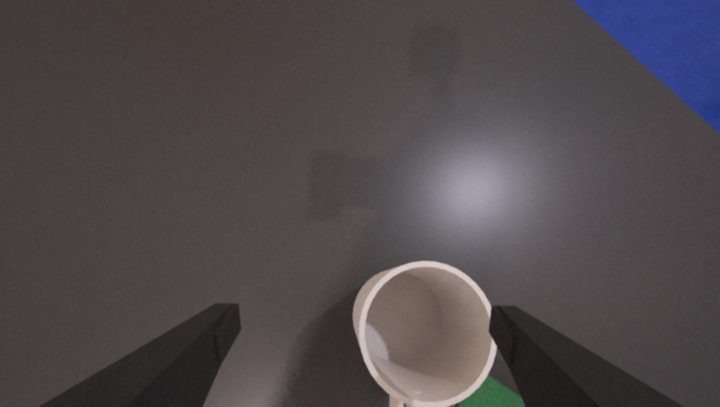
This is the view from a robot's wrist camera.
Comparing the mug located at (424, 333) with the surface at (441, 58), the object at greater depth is the surface at (441, 58).
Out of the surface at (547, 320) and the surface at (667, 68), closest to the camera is the surface at (547, 320).
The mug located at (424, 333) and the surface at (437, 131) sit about 7 inches from each other.
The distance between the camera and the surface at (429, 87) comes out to 13 inches.
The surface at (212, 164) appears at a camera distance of 12 inches.
